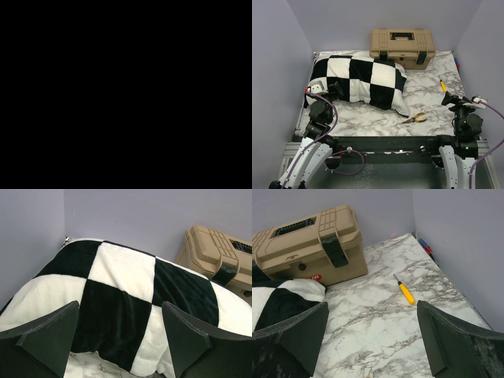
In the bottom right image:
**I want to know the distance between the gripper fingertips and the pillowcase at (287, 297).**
14.7 in.

